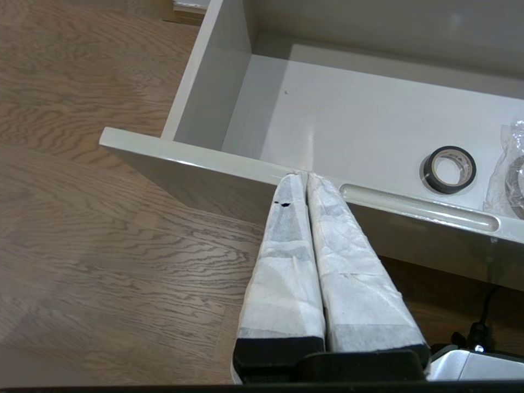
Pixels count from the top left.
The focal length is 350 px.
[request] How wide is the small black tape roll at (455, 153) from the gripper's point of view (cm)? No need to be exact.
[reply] 7 centimetres
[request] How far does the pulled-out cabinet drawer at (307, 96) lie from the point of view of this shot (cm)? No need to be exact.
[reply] 55 centimetres
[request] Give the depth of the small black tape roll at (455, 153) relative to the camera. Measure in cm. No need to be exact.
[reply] 49 centimetres
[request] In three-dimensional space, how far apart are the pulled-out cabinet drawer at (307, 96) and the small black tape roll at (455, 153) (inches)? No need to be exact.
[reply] 9 inches
